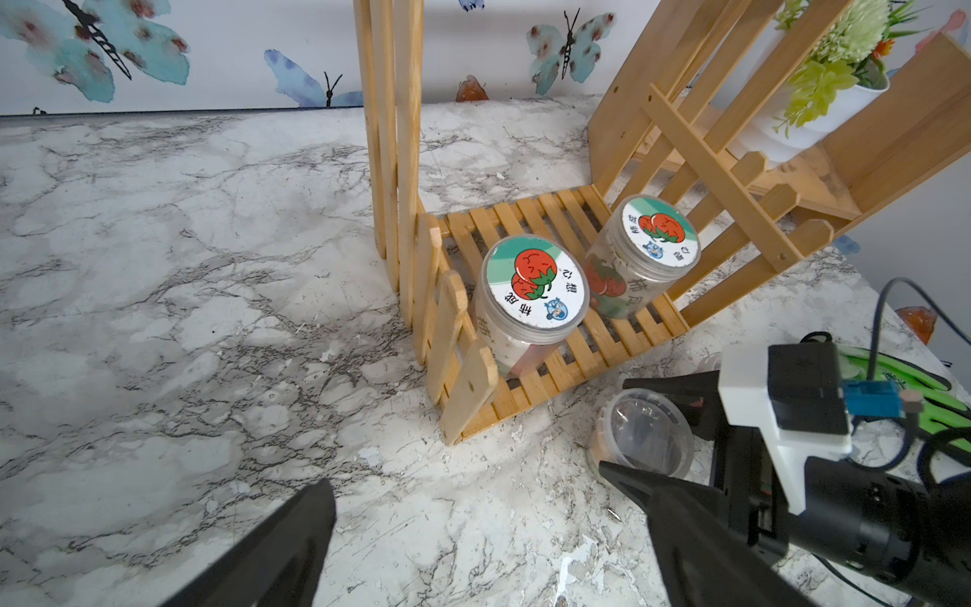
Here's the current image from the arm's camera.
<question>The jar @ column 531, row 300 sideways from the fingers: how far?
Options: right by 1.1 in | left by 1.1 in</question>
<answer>right by 1.1 in</answer>
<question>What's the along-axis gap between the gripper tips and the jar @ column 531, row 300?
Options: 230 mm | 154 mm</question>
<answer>154 mm</answer>
